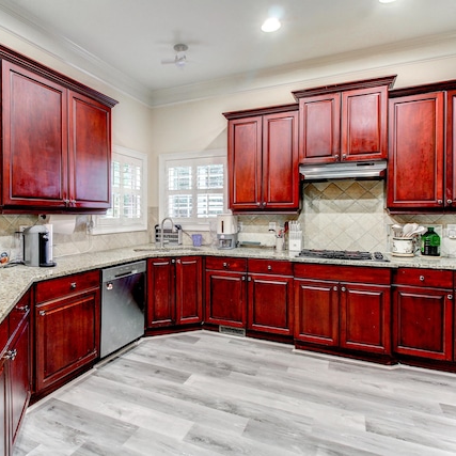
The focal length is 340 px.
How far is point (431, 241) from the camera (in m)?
3.391
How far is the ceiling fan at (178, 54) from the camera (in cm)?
363.7
